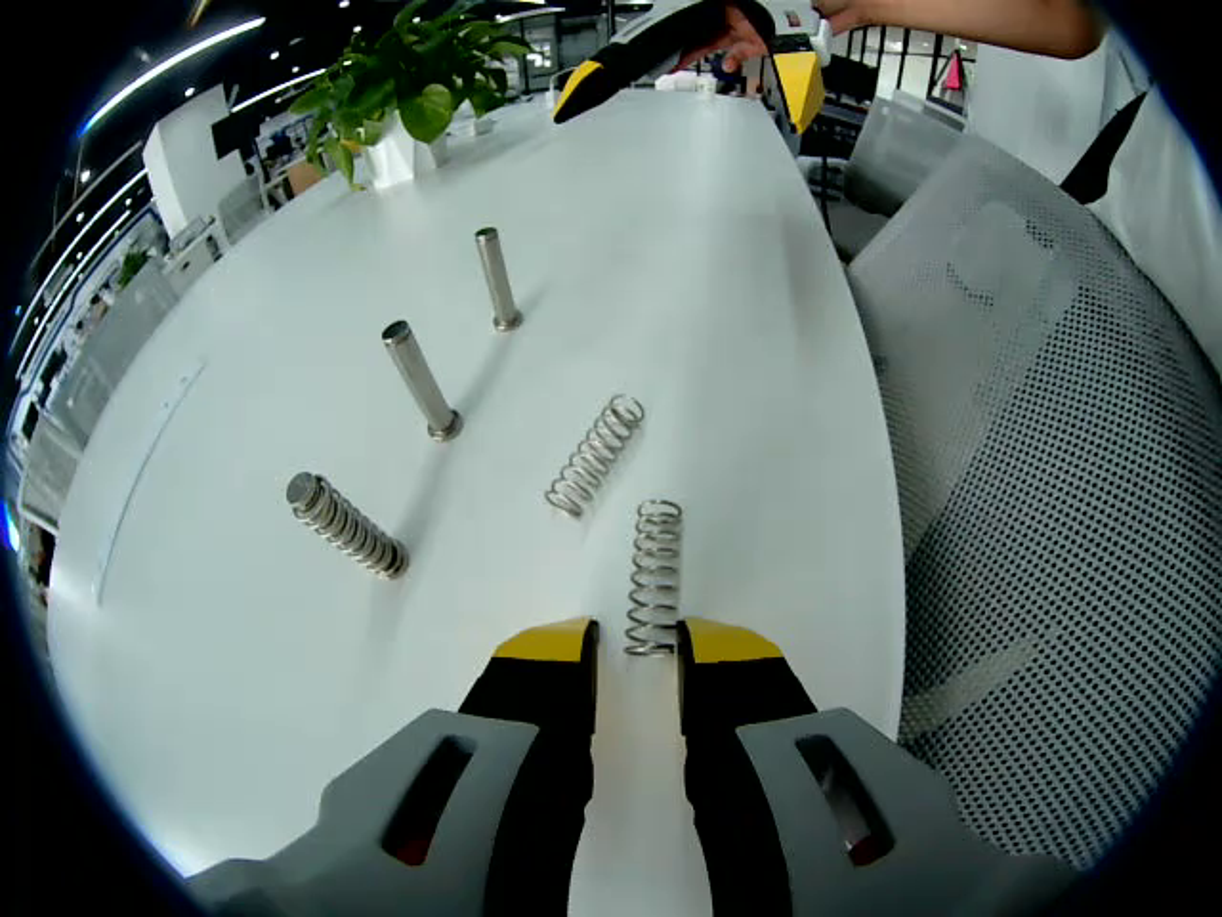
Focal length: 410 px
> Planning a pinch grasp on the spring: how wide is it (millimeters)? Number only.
17
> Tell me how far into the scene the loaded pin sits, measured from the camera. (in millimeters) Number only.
105
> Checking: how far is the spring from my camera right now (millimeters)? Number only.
133
